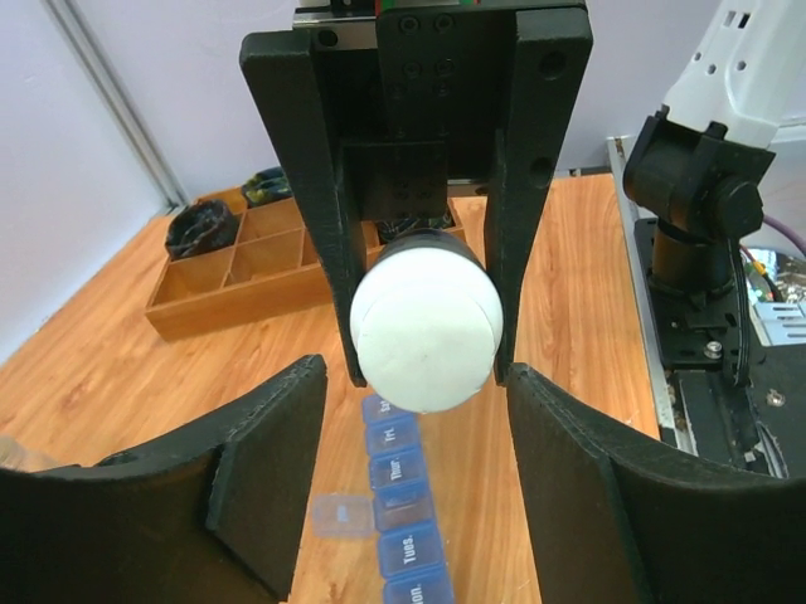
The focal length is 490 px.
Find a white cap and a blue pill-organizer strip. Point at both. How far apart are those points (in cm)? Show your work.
White cap: at (426, 315), depth: about 13.3 cm
Blue pill-organizer strip: at (412, 565), depth: about 29.0 cm
Difference in the image plane: about 15.2 cm
Depth difference = 29.0 - 13.3 = 15.7 cm
Distance = sqrt(difference in the image plane^2 + depth difference^2) = sqrt(15.2^2 + 15.7^2) = 21.9 cm
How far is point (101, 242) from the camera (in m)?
0.752
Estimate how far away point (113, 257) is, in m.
0.737
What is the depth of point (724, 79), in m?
0.315
